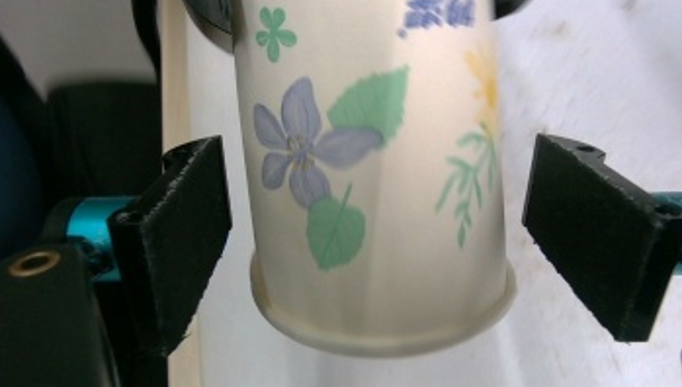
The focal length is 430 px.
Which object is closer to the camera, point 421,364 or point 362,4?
point 362,4

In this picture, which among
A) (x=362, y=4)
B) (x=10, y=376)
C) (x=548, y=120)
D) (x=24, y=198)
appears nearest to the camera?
(x=10, y=376)

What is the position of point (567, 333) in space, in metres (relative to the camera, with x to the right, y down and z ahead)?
(0.094, 0.058, 0.176)

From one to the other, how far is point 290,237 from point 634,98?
22.1 cm

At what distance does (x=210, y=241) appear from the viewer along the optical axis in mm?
101

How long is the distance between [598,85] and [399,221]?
0.656ft

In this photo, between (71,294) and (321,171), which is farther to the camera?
(321,171)

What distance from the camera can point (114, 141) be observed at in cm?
31.5

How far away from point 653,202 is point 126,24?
121.4 centimetres

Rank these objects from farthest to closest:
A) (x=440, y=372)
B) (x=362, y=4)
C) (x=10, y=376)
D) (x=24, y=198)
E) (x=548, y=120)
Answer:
(x=24, y=198)
(x=548, y=120)
(x=440, y=372)
(x=362, y=4)
(x=10, y=376)

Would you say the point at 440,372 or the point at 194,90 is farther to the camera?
the point at 194,90

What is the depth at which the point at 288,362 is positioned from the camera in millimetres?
169

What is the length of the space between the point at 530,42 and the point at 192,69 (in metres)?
0.187

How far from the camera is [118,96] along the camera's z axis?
13.10 inches

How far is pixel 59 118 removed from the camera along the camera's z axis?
0.319m

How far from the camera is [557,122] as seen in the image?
0.216m

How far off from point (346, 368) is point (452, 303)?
87 mm

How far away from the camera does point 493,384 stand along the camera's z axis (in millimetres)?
168

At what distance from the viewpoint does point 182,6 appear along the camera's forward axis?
241mm

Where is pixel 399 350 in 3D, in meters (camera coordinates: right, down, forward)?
(0.013, 0.034, 0.093)

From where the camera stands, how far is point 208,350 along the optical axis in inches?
6.72

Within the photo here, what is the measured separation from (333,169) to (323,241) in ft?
0.051

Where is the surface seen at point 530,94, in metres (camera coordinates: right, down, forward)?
(0.100, -0.052, 0.222)
